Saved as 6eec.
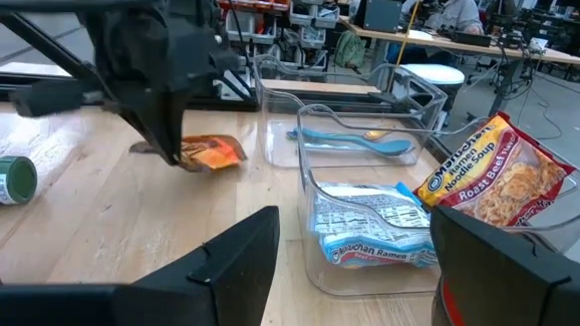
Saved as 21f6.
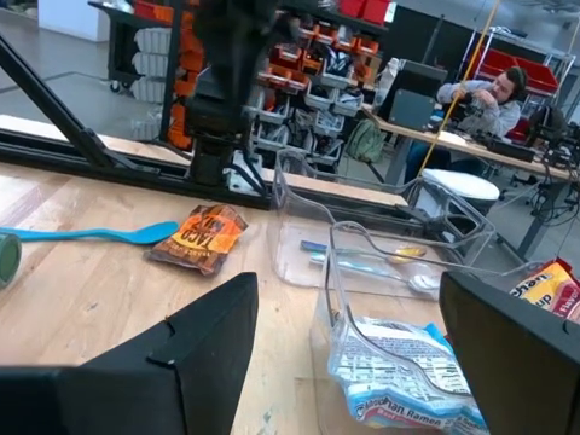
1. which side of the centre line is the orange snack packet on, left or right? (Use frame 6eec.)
right
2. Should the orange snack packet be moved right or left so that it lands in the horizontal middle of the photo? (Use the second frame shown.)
right
